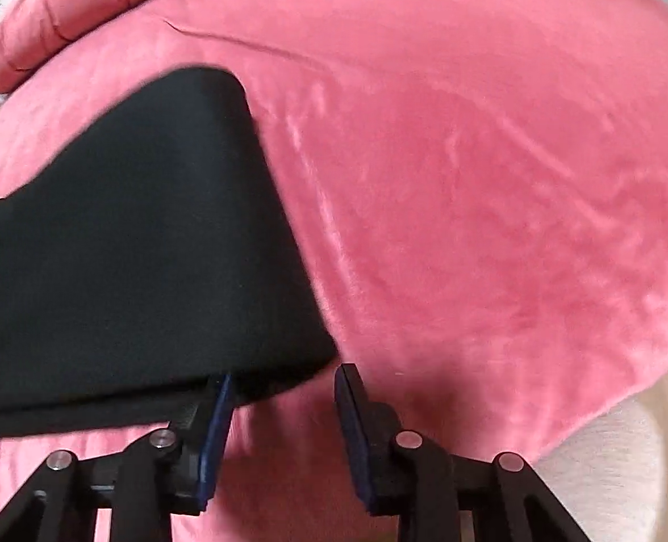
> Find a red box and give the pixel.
red box not visible
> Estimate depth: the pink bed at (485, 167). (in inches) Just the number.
6.8
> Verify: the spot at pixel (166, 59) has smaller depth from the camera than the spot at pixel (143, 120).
nope
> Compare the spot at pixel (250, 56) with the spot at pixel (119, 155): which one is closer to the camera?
spot at pixel (119, 155)
